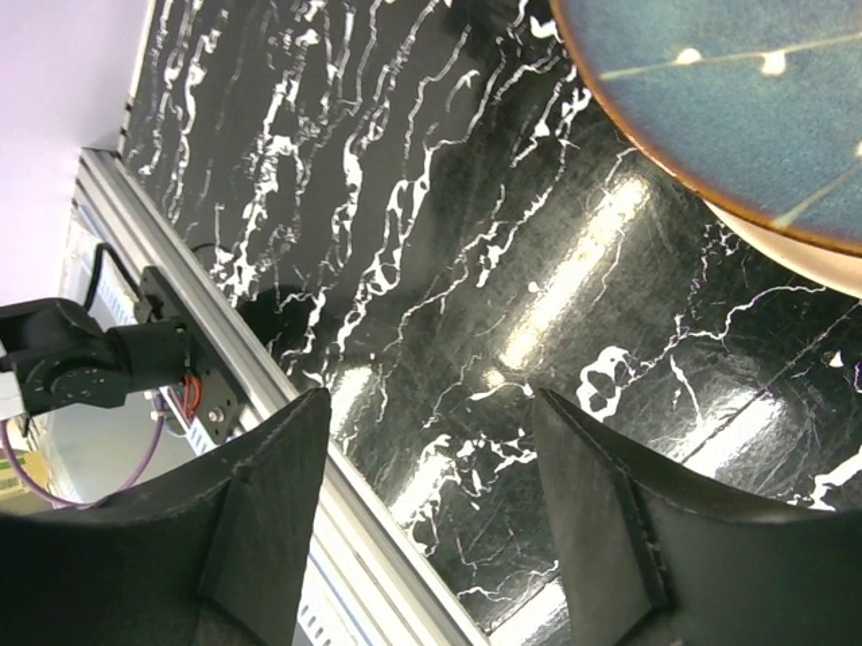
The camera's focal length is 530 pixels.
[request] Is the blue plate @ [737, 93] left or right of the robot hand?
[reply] right
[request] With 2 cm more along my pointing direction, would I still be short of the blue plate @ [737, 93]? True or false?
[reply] true
